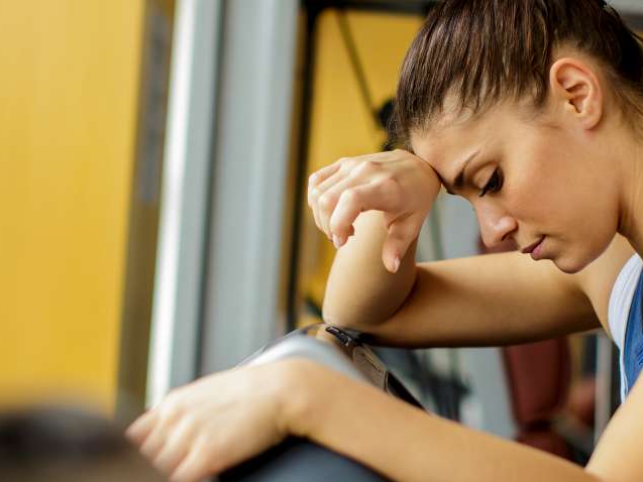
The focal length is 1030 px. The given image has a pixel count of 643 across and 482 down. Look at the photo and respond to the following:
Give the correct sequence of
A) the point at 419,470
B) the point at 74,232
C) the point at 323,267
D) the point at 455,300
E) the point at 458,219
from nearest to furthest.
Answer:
the point at 419,470
the point at 455,300
the point at 458,219
the point at 74,232
the point at 323,267

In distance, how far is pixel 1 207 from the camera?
3241 mm

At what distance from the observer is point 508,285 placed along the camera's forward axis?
1020 mm

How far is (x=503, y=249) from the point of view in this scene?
1.79 m

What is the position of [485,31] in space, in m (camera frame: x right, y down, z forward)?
(0.13, -0.16, 0.80)

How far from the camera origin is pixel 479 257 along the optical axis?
1063mm

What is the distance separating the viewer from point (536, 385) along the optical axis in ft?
6.47

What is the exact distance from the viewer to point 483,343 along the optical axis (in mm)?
1032

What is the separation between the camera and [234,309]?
1541 mm

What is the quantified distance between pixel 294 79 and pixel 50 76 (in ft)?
6.28

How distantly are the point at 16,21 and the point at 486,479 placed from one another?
120 inches

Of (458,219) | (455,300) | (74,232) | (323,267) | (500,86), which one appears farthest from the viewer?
(323,267)

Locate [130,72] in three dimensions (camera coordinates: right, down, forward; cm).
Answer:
(-60, -54, 330)

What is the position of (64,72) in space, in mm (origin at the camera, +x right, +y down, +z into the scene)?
(-809, -532, 3282)

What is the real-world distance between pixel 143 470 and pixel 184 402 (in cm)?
24

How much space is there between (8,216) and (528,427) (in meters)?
1.95

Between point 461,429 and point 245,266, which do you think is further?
point 245,266

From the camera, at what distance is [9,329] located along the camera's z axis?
3300 millimetres

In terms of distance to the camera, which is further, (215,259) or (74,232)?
(74,232)

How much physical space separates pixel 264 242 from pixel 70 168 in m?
1.91

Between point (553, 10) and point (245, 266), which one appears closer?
point (553, 10)

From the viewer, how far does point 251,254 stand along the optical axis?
1.54 meters

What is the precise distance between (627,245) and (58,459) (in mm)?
842
